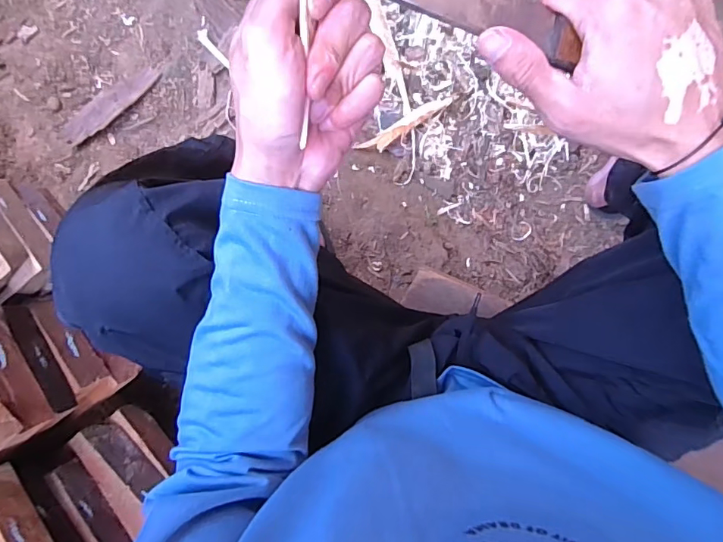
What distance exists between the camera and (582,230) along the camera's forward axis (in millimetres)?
815

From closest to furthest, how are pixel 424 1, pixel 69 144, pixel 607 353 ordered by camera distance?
pixel 424 1 < pixel 607 353 < pixel 69 144

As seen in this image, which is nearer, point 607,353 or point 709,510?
point 709,510

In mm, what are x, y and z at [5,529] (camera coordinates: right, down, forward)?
(-295, 215, 405)

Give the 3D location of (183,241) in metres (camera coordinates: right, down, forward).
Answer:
(-0.117, -0.019, 0.321)

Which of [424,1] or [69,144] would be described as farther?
[69,144]

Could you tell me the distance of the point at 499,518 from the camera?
282 mm

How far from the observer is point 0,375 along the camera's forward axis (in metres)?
0.443

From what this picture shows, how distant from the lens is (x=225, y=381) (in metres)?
0.319

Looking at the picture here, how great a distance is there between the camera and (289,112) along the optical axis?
25.2 centimetres

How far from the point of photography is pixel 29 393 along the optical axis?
45.3 centimetres

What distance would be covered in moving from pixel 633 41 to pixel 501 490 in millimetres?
270

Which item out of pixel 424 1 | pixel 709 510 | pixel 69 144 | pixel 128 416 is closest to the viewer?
pixel 424 1

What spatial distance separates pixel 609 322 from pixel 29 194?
62.6 centimetres

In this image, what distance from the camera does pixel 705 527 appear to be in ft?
0.936

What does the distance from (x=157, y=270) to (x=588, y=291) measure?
0.378 m

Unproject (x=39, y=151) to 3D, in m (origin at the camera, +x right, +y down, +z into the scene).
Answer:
(-0.547, -0.204, 0.831)

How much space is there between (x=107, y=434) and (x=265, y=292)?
359 millimetres

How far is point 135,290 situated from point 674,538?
1.167 feet

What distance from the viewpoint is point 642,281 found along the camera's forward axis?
1.425ft

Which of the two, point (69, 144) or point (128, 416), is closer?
point (128, 416)

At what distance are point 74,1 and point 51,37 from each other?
0.241 ft

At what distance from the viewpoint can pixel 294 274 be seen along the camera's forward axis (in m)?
0.312
